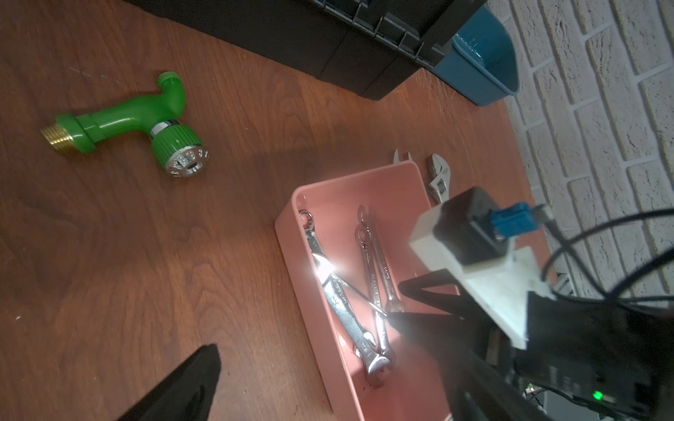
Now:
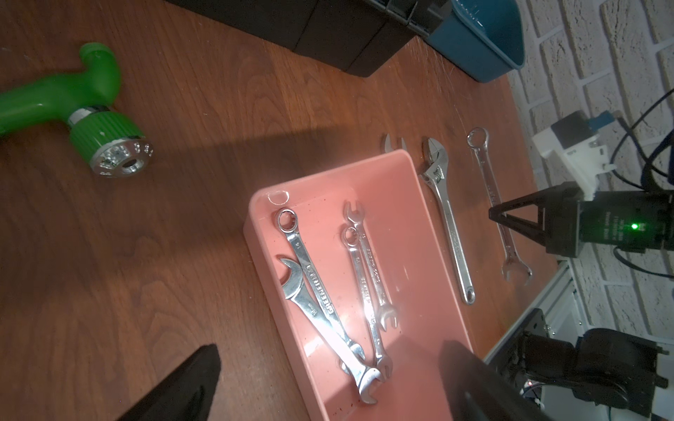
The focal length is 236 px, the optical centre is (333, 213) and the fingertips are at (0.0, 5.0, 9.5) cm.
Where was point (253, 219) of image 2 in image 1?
[294, 209]
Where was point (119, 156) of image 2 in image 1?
[187, 159]
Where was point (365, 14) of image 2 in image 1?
[379, 51]
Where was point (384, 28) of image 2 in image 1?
[395, 62]
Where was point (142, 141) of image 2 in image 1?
[204, 148]
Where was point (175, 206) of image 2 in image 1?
[221, 202]
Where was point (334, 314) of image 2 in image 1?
[348, 305]
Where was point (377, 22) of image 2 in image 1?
[389, 57]
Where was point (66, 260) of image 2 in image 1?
[138, 242]
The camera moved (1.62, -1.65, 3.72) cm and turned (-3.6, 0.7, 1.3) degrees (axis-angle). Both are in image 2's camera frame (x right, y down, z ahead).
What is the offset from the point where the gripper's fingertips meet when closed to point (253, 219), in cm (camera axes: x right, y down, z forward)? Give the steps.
Match in image 1: (294, 209)
Lens distortion: small
Without the rotation = (294, 209) rotated by (3.6, -0.7, -1.3) degrees = (291, 195)
Parallax in x = 291 − 253 = 38 px
Pixels from centre = 291 − 333 = -42 px
Depth = (focal length × move right − pixels from centre × move ahead) ÷ parallax = (236 × 1.62 − (-42) × 3.72) ÷ 38 = (382.32 − (-156.24)) ÷ 38 = 538.56 ÷ 38 = 14.2 cm
Right of the camera = (x − centre x) × depth ÷ focal length = (253 − 333) × 14.2 ÷ 236 = -4.8 cm
Down from the camera = (y − centre y) × depth ÷ focal length = (219 − 213) × 14.2 ÷ 236 = 0.4 cm
Offset = (right, down, depth) − fingertips = (-4.8, 0.4, 14.2) − (0.0, 5.0, 9.5) = (-4.8, -4.6, 4.7) cm
Would closing now pinch that exact spot? no
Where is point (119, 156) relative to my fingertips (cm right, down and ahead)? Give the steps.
Match in image 1: (187, 159)
Lens distortion: small
Without the rotation = (187, 159) rotated by (3.6, -0.7, -1.3) degrees = (179, 146)
Parallax in x = 179 − 119 = 60 px
Pixels from centre = 179 − 333 = -154 px
Depth = (focal length × move right − pixels from centre × move ahead) ÷ parallax = (236 × 1.62 − (-154) × 3.72) ÷ 60 = (382.32 − (-572.88)) ÷ 60 = 955.2 ÷ 60 = 15.9 cm
Right of the camera ≈ -14.4 cm
Down from the camera ≈ -3.6 cm
Offset = (right, down, depth) − fingertips = (-14.4, -3.6, 15.9) − (0.0, 5.0, 9.5) = (-14.4, -8.6, 6.4) cm
Would closing now pinch that exact spot? no
